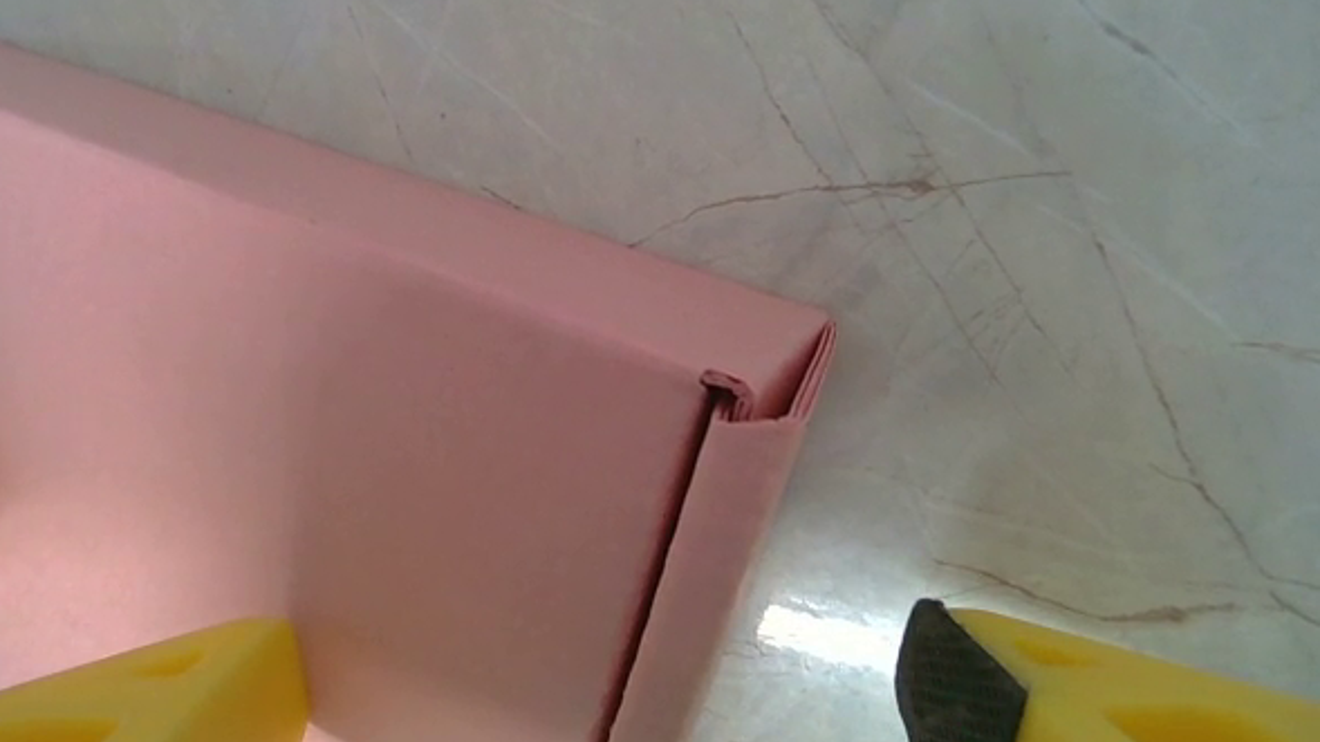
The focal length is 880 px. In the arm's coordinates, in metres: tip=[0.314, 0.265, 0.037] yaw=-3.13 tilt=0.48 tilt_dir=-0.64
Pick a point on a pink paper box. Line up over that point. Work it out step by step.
Pink paper box: pixel (222, 368)
Going straight down, the gripper lands at: (606, 658)
Offset right in the picture ≈ -0.034 m
Offset up in the picture ≈ 0.032 m
Picture right, in the arm's axes = (cos(yaw), sin(yaw)) = (cos(-3.13), sin(-3.13)) = (-1.000, -0.012)
Picture up, in the arm's axes = (-sin(yaw), cos(yaw)) = (0.012, -1.000)
Move = offset right × picture right + offset up × picture up = -0.034 × (-1.000, -0.012) + 0.032 × (0.012, -1.000) = (0.034, -0.032) m
Target = tip + move = (0.314, 0.265) + (0.034, -0.032) = (0.348, 0.233) m
Distance to move = √(0.034² + (-0.032)²) = 0.047 m
Lined up already (within 0.02 m)? 0.047 ≥ 0.02, so no
